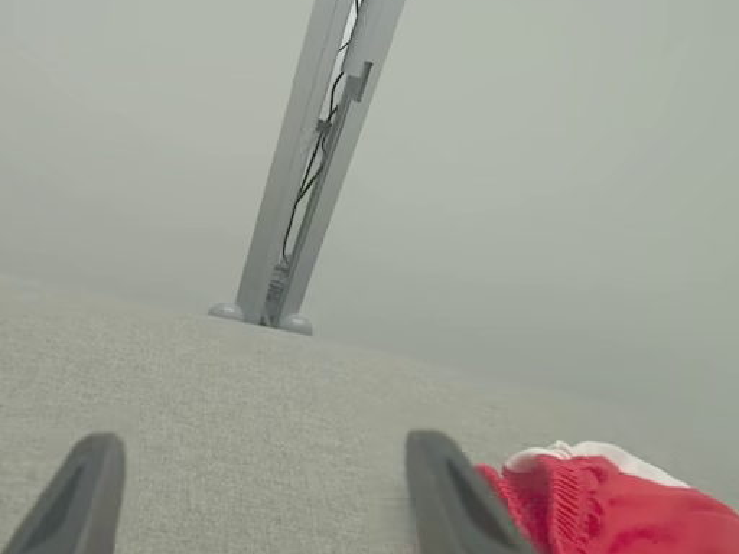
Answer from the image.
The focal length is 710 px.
distance from camera to the spot at (197, 553)? Answer: 245 millimetres.
distance from camera to the spot at (664, 7)? Answer: 665 millimetres.
distance from camera to the spot at (712, 147)? Answer: 727 millimetres.
distance from camera to the spot at (440, 20)? Answer: 643 millimetres.
distance from camera to the spot at (133, 292)? Answer: 696 millimetres.
